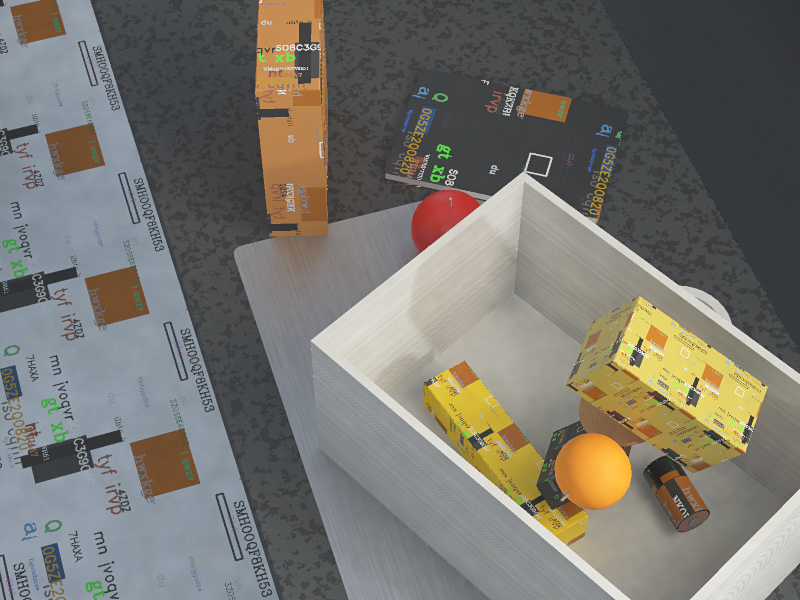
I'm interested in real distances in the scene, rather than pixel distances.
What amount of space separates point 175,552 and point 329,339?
119.8 cm

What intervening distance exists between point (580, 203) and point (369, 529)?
41.7 centimetres

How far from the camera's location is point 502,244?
1.567 metres

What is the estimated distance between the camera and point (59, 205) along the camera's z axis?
2.933 metres

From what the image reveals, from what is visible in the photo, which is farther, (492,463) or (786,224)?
(786,224)

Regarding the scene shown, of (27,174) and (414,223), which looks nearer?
(414,223)

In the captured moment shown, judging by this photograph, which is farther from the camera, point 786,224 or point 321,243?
point 786,224

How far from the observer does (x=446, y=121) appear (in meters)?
1.775

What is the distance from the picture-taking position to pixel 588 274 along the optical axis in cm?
153.3

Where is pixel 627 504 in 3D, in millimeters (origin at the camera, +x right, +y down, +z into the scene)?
(202, 181, 1517)

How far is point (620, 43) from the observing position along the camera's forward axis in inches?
73.14

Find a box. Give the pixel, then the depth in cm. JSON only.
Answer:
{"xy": [667, 386], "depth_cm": 134.3}

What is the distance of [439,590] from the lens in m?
1.471

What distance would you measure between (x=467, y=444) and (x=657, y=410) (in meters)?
0.221

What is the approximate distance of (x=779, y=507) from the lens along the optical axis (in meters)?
1.515

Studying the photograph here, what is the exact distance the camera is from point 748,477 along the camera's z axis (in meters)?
1.533

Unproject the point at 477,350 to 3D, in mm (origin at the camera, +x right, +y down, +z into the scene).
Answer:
(73, 48, 1615)

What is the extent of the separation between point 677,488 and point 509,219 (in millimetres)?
282
